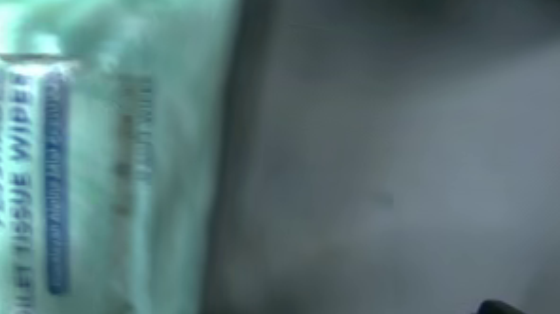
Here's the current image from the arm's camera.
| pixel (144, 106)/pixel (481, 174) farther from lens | Pixel (481, 174). |
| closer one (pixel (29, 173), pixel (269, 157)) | Pixel (29, 173). |
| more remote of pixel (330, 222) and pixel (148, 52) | Pixel (330, 222). |
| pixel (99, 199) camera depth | 12.0 cm. |
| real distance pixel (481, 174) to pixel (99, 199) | 8.1 cm. |
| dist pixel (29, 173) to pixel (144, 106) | 2.7 cm. |
